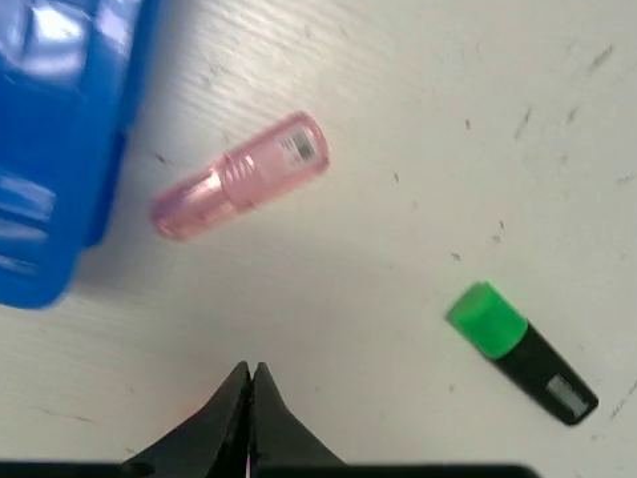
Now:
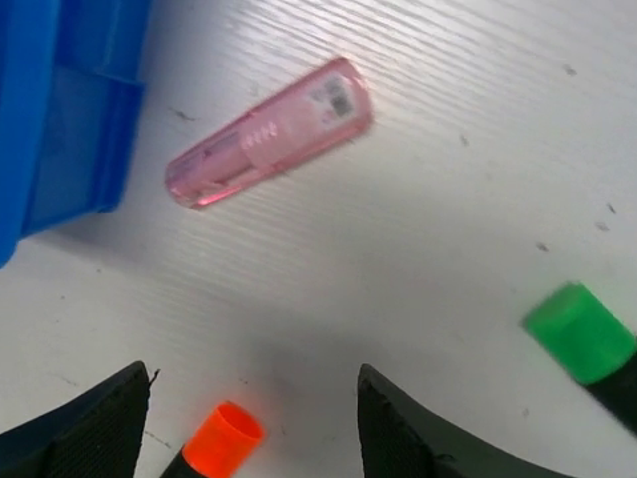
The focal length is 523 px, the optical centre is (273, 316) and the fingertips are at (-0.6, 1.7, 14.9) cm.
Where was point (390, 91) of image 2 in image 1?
[339, 140]
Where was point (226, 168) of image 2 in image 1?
[208, 204]
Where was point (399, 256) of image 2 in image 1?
[350, 271]
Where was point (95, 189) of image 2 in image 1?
[97, 228]
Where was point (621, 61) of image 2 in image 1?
[501, 118]
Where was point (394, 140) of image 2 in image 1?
[343, 179]
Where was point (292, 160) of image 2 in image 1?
[264, 197]
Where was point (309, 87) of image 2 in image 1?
[278, 136]
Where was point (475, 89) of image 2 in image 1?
[402, 138]
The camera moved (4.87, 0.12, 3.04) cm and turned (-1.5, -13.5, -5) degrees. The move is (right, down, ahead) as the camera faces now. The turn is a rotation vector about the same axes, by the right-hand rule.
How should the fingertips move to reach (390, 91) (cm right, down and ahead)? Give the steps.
Same point in image 1: (339, 140)
Lens distortion: small
Corrected for the turn = (339, 140) rotated by (1.5, 13.5, 5) degrees = (489, 125)
Disparity in x = 489 - 390 = 99 px
Pixels from centre = 489 - 273 = 216 px
Depth = (focal length · move right - pixels from centre · move ahead) / disparity = (523 · 4.87 - 216 · 3.04) / 99 = (2547.01 - 656.64) / 99 = 1890.37 / 99 = 19.1 cm
Right of the camera = (x - centre x) · depth / focal length = (390 - 273) · 19.1 / 523 = 4.3 cm
Down from the camera = (y - centre y) · depth / focal length = (91 - 316) · 19.1 / 523 = -8.2 cm
Offset = (right, down, depth) - fingertips = (4.3, -8.2, 19.1) - (-0.6, 1.7, 14.9) = (4.9, -9.9, 4.2) cm
Would closing now pinch that exact spot? no
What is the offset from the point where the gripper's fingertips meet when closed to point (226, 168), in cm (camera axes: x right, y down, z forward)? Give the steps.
Same point in image 1: (208, 204)
Lens distortion: small
Corrected for the turn = (208, 204) rotated by (1.5, 13.5, 5) degrees = (342, 190)
Disparity in x = 342 - 226 = 116 px
Pixels from centre = 342 - 273 = 69 px
Depth = (focal length · move right - pixels from centre · move ahead) / disparity = (523 · 4.87 - 69 · 3.04) / 116 = (2547.01 - 209.76) / 116 = 2337.25 / 116 = 20.1 cm
Right of the camera = (x - centre x) · depth / focal length = (226 - 273) · 20.1 / 523 = -1.8 cm
Down from the camera = (y - centre y) · depth / focal length = (168 - 316) · 20.1 / 523 = -5.7 cm
Offset = (right, down, depth) - fingertips = (-1.8, -5.7, 20.1) - (-0.6, 1.7, 14.9) = (-1.2, -7.4, 5.2) cm
Would closing now pinch that exact spot? no
